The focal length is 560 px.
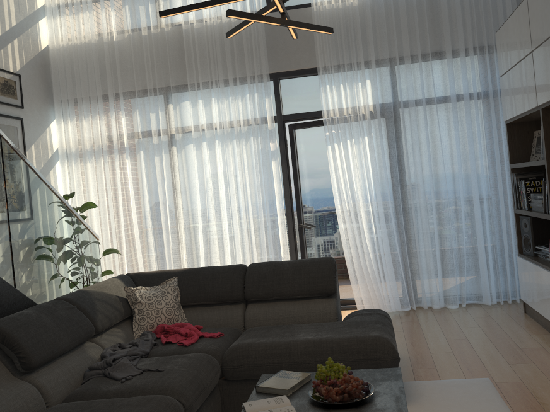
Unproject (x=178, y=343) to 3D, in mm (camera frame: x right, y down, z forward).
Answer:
(-579, 820, 3385)

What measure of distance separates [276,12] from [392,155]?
1876 millimetres

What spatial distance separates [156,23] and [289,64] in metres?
1.42

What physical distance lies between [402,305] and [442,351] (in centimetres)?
127

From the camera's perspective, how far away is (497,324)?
4.61m

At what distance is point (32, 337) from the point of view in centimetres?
282

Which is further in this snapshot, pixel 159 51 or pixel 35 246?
pixel 159 51

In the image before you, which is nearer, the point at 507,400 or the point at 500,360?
the point at 507,400

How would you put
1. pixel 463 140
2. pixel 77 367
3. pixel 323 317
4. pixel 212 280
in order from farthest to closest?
pixel 463 140
pixel 212 280
pixel 323 317
pixel 77 367

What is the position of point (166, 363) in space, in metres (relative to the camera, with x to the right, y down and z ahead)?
(-0.58, 0.84, 3.02)

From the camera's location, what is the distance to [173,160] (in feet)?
19.2

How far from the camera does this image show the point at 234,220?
5.64 m

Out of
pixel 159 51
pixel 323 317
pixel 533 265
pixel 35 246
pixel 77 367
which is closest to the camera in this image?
pixel 77 367

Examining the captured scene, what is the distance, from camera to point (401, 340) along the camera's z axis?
14.6 feet

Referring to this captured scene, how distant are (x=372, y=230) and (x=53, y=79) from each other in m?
3.63

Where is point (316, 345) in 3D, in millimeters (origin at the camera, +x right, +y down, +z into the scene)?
(236, 783, 3152)

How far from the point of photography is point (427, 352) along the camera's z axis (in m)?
4.07

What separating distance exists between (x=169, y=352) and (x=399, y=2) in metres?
3.87

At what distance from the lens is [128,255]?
5.81m

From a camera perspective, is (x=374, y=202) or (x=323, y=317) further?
(x=374, y=202)

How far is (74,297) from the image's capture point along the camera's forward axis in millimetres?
3443

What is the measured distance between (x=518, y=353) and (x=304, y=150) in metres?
2.99

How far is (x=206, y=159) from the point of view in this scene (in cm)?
579
